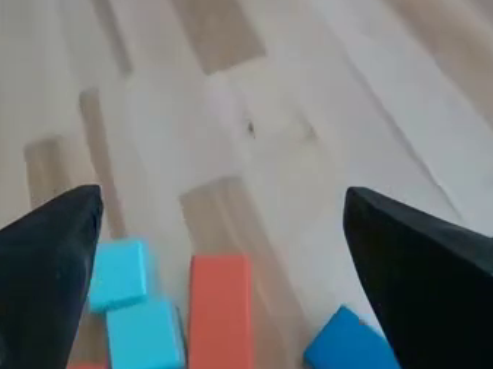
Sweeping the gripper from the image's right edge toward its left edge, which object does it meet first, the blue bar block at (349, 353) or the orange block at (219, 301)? The blue bar block.
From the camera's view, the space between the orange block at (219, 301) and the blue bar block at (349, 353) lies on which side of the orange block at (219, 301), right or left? Right.
